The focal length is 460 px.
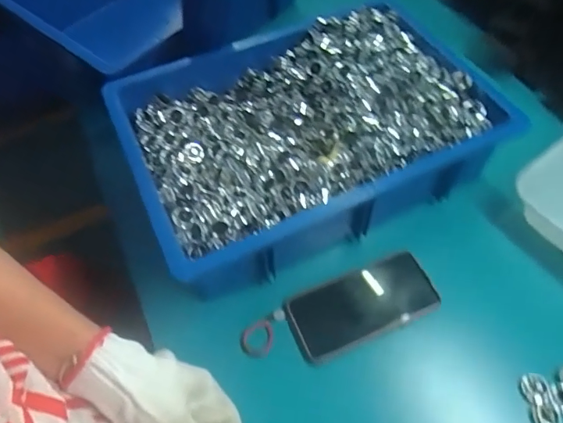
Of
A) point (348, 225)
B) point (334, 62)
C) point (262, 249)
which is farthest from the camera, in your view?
point (334, 62)

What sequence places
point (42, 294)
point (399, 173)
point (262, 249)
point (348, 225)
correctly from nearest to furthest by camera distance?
point (42, 294)
point (262, 249)
point (399, 173)
point (348, 225)

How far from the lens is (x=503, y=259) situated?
0.635m

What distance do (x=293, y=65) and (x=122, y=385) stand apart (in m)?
0.496

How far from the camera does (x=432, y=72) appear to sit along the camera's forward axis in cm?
65.9

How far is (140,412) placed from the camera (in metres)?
0.347

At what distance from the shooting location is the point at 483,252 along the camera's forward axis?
63.6 centimetres

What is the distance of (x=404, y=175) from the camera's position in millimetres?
529

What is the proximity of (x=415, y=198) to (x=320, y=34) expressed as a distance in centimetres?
29.1

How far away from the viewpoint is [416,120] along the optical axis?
1.910 ft

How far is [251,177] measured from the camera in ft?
1.809

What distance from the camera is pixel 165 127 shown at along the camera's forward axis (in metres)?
0.631

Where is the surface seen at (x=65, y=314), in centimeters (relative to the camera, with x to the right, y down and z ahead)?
(-17.3, 8.2, 37.2)

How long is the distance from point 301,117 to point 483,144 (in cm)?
24.0

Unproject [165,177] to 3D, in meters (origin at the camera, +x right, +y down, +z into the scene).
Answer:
(-0.146, -0.044, 0.581)

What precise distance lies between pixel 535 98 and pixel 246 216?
1.961ft

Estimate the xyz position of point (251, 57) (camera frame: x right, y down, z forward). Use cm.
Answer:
(-4.6, -23.8, 69.8)

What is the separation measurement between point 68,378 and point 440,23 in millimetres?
924

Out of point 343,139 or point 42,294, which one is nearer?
point 42,294

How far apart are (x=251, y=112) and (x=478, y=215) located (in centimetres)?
35.4

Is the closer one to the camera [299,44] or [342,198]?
[342,198]

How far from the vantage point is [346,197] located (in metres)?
0.507
